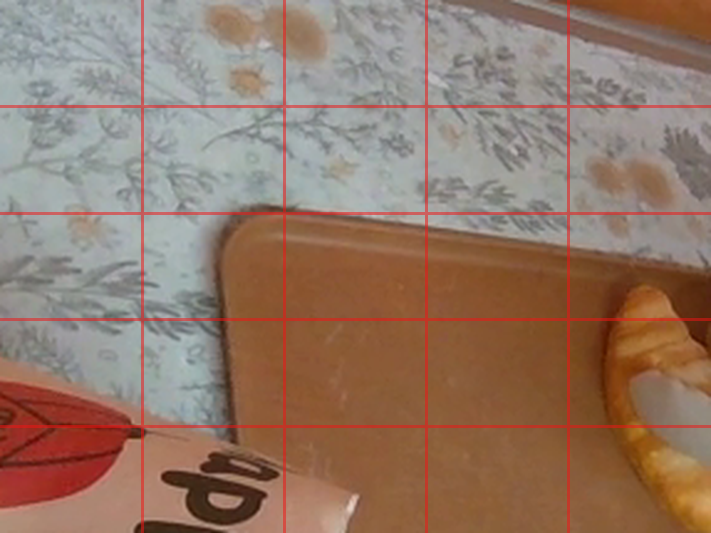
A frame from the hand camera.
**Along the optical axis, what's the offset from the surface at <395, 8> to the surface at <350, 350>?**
That's about -14.6 cm.

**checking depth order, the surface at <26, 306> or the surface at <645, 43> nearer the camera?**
The surface at <26, 306> sits closer.

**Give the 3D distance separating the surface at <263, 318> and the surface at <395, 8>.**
Straight line: 25.3 cm.

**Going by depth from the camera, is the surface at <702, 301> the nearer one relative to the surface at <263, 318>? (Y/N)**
N.

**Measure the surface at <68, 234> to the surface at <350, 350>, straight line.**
Best guess: 14.0 cm.

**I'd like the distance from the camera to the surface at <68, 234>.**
I'd estimate 43.1 cm.

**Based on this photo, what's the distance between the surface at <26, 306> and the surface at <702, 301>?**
roughly 40.7 cm

